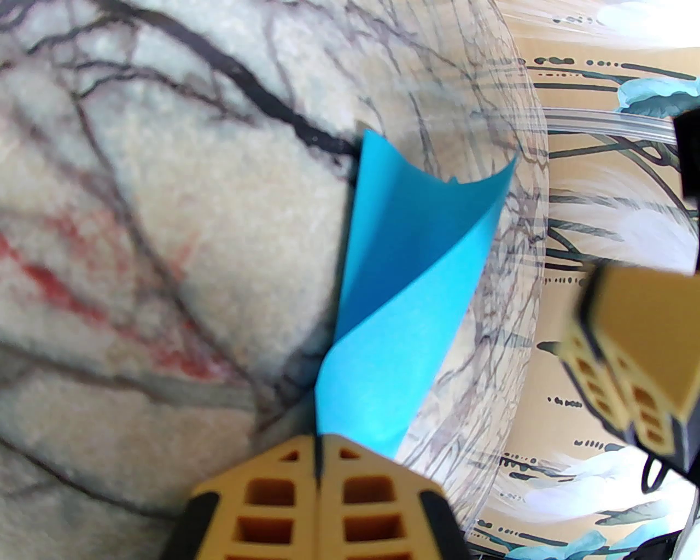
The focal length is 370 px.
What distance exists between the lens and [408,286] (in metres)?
0.091

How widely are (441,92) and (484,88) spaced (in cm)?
8.1

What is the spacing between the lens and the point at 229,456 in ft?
0.247

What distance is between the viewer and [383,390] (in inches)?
3.81

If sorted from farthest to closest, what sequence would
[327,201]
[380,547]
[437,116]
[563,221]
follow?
[563,221] > [437,116] > [327,201] > [380,547]

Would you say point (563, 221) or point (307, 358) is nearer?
point (307, 358)

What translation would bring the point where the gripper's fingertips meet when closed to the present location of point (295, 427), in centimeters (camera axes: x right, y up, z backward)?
(-0.1, 0.3, 0.0)

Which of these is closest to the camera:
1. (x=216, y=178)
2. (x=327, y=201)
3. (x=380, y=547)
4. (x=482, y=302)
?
(x=380, y=547)

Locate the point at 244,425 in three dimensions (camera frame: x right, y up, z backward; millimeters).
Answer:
(-17, -36, -78)

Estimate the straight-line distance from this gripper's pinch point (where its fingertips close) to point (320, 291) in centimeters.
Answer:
4.1

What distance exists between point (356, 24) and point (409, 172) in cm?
4.9

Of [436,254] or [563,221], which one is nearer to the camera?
[436,254]

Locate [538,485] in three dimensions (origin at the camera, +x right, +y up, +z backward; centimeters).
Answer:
(48.2, -46.9, -56.3)

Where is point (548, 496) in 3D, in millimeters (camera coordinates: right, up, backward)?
(509, -499, -542)

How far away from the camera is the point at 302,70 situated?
78 mm

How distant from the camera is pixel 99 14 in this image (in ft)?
0.132

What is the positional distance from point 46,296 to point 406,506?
0.234 ft

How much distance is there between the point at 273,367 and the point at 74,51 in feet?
0.255

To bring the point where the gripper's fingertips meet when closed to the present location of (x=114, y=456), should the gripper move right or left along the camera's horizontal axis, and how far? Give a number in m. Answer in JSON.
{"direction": "left", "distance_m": 0.033}

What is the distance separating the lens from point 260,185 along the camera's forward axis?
7.4 cm

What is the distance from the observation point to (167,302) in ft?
0.200

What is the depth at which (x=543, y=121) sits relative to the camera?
45.9 cm

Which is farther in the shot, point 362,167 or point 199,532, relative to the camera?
point 362,167

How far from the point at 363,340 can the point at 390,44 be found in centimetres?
9.7

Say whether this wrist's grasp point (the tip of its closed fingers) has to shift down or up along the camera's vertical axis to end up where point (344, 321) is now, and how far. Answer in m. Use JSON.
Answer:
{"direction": "up", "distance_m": 0.033}

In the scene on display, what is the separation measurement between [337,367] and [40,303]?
0.070 m

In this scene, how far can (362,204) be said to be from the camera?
0.096 metres
